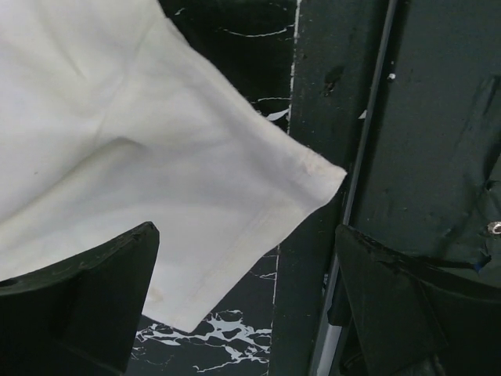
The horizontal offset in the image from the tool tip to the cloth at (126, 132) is 6.1 cm left.
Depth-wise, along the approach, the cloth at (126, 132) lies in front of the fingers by 3.8 cm.
